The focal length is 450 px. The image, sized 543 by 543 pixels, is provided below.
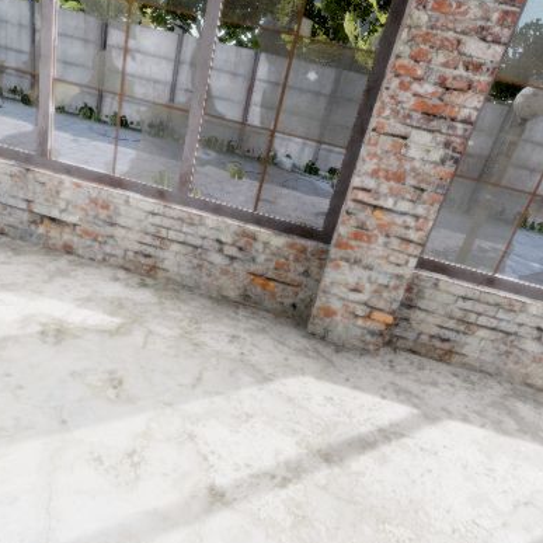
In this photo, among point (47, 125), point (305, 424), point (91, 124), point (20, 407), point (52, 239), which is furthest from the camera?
point (91, 124)

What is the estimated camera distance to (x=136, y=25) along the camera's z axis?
1670 cm

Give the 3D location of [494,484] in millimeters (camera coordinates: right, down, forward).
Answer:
(1269, 1230, 2723)

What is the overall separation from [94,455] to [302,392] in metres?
1.40

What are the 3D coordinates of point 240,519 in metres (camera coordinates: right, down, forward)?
(-0.15, 1.14, 2.05)

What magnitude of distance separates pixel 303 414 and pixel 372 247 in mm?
1322

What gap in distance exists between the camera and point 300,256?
370cm

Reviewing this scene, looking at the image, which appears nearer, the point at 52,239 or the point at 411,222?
the point at 411,222

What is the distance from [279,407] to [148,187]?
2.14m

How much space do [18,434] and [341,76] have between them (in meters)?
16.9

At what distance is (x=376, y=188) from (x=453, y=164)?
1.66 feet

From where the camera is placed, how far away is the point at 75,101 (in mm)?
17989

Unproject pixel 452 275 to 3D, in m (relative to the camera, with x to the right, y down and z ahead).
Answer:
(1.42, 0.03, 3.72)

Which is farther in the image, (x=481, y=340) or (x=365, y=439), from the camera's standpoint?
(x=481, y=340)

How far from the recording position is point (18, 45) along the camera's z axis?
57.0ft

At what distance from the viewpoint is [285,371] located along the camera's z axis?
3.20 metres

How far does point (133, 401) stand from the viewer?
8.30 feet

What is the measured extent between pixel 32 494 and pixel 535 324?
11.8 ft

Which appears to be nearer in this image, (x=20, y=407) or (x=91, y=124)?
(x=20, y=407)

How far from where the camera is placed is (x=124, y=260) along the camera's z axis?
3.91 metres

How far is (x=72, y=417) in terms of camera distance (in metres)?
2.31

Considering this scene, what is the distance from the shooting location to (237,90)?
17.2 m

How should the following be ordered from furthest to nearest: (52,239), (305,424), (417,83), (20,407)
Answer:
(52,239), (417,83), (305,424), (20,407)
